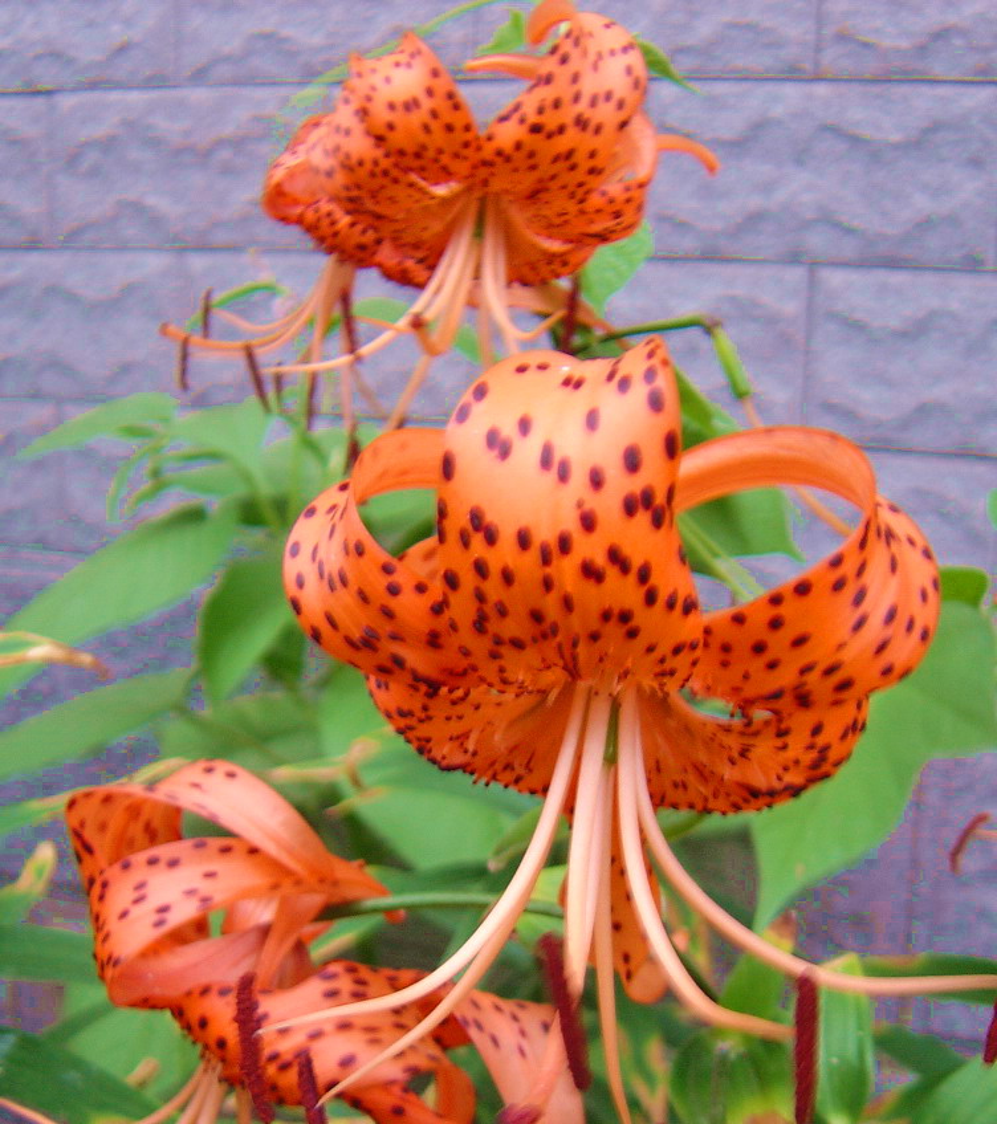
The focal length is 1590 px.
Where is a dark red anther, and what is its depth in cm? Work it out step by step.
Position in the image: (565, 1009)
Edge pixels: (546, 933), (585, 1088)
Apparent size = sqrt((585 - 546)^2 + (1088 - 933)^2) = 160 px
Actual size ≈ 2.2 cm
Distance = focal length * actual size / apparent size = 1590 * 2.2 / 160 = 21.9 cm
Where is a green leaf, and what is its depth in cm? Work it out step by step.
Position in the image: (104, 422)
Edge pixels: (17, 453), (174, 399)
Apparent size = sqrt((174 - 17)^2 + (453 - 399)^2) = 166 px
Actual size ≈ 4.6 cm
Distance = focal length * actual size / apparent size = 1590 * 4.6 / 166 = 44.1 cm
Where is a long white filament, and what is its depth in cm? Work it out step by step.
Position in the image: (491, 927)
Edge pixels: (328, 1098), (586, 692)
Apparent size = sqrt((586 - 328)^2 + (1098 - 692)^2) = 481 px
Actual size ≈ 7.1 cm
Distance = focal length * actual size / apparent size = 1590 * 7.1 / 481 = 23.5 cm
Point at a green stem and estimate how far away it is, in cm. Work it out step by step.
Position in the image: (428, 903)
Edge pixels: (322, 911), (558, 905)
Apparent size = sqrt((558 - 322)^2 + (911 - 905)^2) = 236 px
Actual size ≈ 3.8 cm
Distance = focal length * actual size / apparent size = 1590 * 3.8 / 236 = 25.6 cm
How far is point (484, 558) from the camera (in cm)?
20.1
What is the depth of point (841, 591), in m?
0.207
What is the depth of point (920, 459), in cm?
56.4
